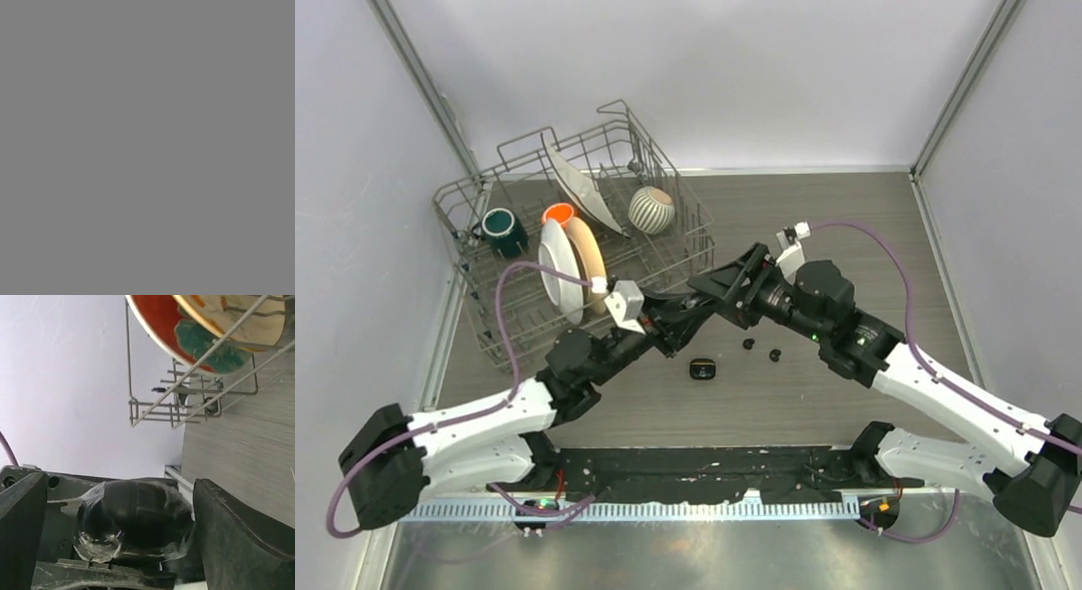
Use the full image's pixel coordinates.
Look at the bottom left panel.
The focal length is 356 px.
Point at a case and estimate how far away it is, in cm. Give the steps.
Pixel: (138, 518)
Edge pixels: (77, 522), (192, 517)
Apparent span = √((192 - 77)² + (522 - 517)²) = 115 px
Real span ≈ 4.0 cm
Distance = focal length × real span / apparent span = 356 × 4.0 / 115 = 12.4 cm
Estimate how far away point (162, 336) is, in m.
0.36
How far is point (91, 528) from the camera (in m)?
0.12
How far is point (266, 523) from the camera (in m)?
0.09
